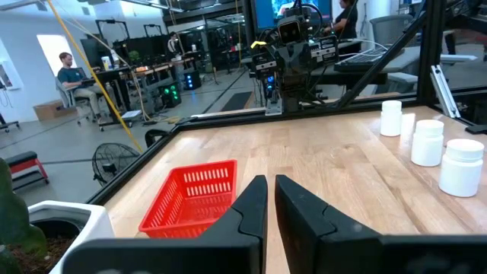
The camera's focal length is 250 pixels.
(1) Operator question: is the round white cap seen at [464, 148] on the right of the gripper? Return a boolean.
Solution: true
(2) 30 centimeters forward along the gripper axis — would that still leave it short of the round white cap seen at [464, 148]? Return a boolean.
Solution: false
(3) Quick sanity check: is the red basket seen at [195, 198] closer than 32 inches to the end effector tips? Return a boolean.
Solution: true
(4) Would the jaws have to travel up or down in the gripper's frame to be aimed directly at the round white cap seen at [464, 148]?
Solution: down
